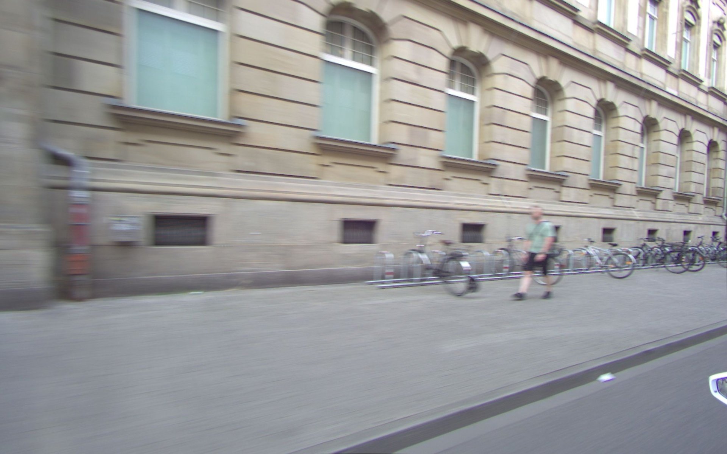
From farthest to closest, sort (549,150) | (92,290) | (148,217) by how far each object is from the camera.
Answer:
(549,150) → (148,217) → (92,290)

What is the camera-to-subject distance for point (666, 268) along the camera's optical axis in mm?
12234

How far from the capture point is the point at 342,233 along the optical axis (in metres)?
7.97

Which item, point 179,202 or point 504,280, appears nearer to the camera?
point 179,202

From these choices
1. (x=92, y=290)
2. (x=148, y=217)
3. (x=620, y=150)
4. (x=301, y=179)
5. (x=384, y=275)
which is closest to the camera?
(x=92, y=290)

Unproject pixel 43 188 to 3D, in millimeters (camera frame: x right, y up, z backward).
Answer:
(-4434, 539, -5120)

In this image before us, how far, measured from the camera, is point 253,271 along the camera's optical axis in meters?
6.63

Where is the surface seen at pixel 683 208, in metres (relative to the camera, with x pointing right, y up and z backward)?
(14.60, 0.93, -17.17)

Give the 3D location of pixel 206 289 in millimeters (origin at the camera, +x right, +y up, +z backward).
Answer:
(-2627, -948, -6128)

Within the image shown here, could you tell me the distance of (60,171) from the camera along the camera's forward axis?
531cm

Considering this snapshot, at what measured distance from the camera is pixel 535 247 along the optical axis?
7.01 m

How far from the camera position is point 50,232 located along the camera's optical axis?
5189 mm

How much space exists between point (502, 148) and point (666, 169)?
35.2ft

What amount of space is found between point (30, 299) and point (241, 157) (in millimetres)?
3501

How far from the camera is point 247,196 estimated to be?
258 inches

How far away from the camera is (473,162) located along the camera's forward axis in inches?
383

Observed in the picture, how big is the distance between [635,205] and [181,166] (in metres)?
16.1

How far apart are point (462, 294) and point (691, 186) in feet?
57.5

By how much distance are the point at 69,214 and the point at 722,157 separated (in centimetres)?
2679

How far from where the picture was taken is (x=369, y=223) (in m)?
8.22

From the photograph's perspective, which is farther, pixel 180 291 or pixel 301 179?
pixel 301 179

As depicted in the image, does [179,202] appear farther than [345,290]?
No

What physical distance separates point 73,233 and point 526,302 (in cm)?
704
